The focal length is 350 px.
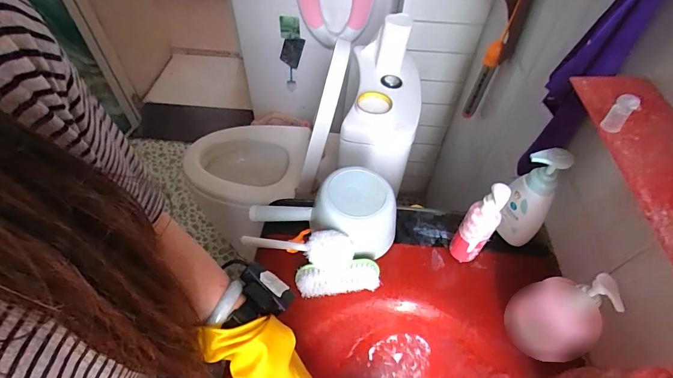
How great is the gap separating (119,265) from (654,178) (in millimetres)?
468

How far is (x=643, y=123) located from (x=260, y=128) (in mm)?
1107

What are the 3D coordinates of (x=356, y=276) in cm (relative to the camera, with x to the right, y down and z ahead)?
(3.1, 13.7, 55.1)

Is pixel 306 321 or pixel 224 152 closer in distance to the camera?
pixel 306 321

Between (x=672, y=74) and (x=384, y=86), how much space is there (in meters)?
0.55

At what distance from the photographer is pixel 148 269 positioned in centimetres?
25.7

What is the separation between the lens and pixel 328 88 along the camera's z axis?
37.77 inches

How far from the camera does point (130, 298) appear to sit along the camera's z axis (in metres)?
0.23

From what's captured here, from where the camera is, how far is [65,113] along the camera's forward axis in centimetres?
21.8

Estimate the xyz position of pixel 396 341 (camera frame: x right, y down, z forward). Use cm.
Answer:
(9.7, 24.8, 57.7)

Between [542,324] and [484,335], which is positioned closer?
[542,324]

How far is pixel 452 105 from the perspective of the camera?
4.185ft

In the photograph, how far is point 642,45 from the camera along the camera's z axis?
46.8 cm

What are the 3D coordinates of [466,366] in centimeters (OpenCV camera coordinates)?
(20.1, 27.4, 54.9)

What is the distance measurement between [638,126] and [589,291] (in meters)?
0.19

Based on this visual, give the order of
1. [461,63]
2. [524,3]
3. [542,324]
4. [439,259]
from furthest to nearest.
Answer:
[461,63] → [524,3] → [439,259] → [542,324]

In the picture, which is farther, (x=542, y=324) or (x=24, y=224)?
(x=542, y=324)

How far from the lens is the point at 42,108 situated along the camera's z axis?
0.20m

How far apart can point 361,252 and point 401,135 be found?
0.36m

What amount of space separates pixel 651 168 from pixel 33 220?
1.635ft

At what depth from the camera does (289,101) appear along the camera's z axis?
5.255 feet

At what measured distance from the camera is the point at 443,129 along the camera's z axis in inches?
53.76

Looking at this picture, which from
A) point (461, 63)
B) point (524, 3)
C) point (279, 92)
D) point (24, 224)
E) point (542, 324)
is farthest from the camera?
point (279, 92)
